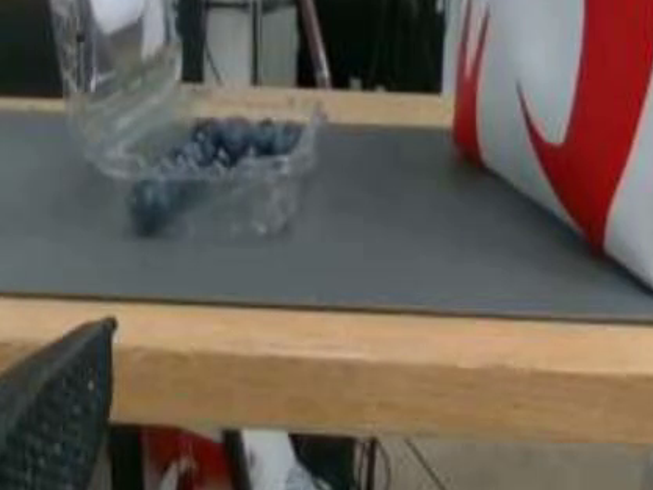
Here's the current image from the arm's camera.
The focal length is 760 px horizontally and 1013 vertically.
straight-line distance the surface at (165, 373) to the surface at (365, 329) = 7 cm
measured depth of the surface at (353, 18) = 306 cm
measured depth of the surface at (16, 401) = 9 cm
